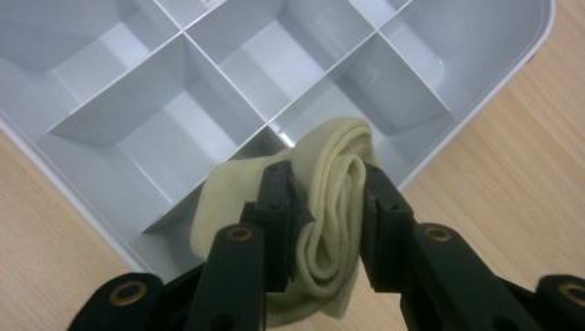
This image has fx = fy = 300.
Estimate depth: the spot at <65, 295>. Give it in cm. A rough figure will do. Depth: 18 centimetres.
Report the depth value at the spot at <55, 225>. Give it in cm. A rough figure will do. Around 18 centimetres.
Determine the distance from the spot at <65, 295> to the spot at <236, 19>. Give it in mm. About 192 millimetres, straight-line.
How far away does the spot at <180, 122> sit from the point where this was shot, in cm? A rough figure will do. 20 centimetres from the camera.
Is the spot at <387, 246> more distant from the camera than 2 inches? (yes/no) yes
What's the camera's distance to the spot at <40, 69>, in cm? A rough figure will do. I'd say 18 centimetres.
